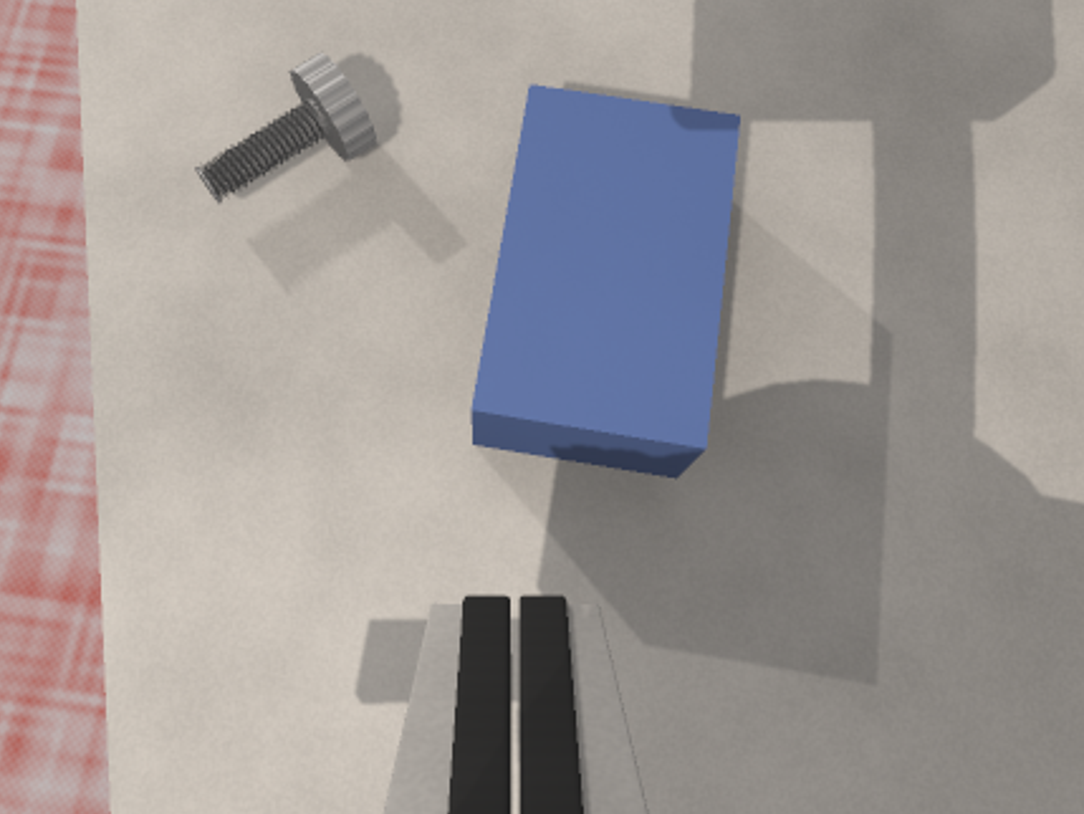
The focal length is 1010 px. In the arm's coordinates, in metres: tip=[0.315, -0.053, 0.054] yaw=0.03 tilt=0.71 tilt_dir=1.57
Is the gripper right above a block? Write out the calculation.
Block: pixel (610, 284)
Where the gripper would land if it went straight down: (506, 682)
Gap right in the picture ≈ 0.016 m
Gap up in the picture ≈ 0.060 m
Picture right, in the arm's axes = (cos(yaw), sin(yaw)) = (cos(0.03), sin(0.03)) = (1.000, 0.030)
Picture up, in the arm's axes = (-sin(yaw), cos(yaw)) = (-0.030, 1.000)
Move = gap right × picture right + gap up × picture up = 0.016 × (1.000, 0.030) + 0.060 × (-0.030, 1.000) = (0.014, 0.060) m
New position = tip + move = (0.315, -0.053) + (0.014, 0.060) = (0.329, 0.007) m
Distance to move = √(0.014² + 0.060²) = 0.062 m
Lined up (within 0.02 m)? 0.062 ≥ 0.02, so no
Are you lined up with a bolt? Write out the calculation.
Bolt: pixel (296, 130)
Where the gripper would land if it went straight down: (506, 682)
Gap right in the picture ≈ -0.038 m
Gap up in the picture ≈ 0.094 m
Picture right, in the arm's axes = (cos(yaw), sin(yaw)) = (cos(0.03), sin(0.03)) = (1.000, 0.030)
Picture up, in the arm's axes = (-sin(yaw), cos(yaw)) = (-0.030, 1.000)
Move = gap right × picture right + gap up × picture up = -0.038 × (1.000, 0.030) + 0.094 × (-0.030, 1.000) = (-0.041, 0.093) m
New position = tip + move = (0.315, -0.053) + (-0.041, 0.093) = (0.274, 0.040) m
Distance to move = √((-0.041)² + 0.093²) = 0.102 m
Lined up (within 0.02 m)? 0.102 ≥ 0.02, so no
